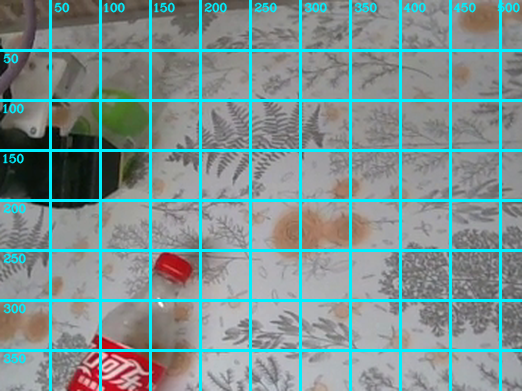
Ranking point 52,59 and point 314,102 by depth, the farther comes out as point 314,102.
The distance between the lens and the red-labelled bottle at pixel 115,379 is 404 millimetres.
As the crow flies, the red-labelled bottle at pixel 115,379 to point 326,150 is 260 millimetres.
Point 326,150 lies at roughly 512 millimetres from the camera.
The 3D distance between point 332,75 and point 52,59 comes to 258 millimetres.
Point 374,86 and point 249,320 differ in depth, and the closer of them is point 249,320.
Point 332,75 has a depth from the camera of 552 millimetres.
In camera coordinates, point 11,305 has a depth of 537 millimetres.
